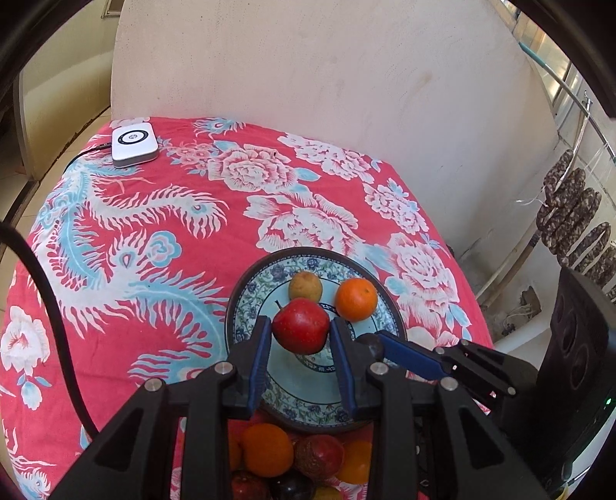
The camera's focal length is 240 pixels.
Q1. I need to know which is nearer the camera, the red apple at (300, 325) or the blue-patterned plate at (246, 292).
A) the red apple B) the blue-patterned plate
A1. A) the red apple

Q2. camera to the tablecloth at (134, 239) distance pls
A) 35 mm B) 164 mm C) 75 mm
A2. B) 164 mm

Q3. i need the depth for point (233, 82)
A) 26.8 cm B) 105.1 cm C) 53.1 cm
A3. A) 26.8 cm

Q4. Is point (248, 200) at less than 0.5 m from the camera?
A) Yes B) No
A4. A) Yes

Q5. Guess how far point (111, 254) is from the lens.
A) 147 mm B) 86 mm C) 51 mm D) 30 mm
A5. A) 147 mm

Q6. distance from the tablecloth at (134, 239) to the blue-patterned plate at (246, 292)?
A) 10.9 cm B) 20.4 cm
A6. A) 10.9 cm

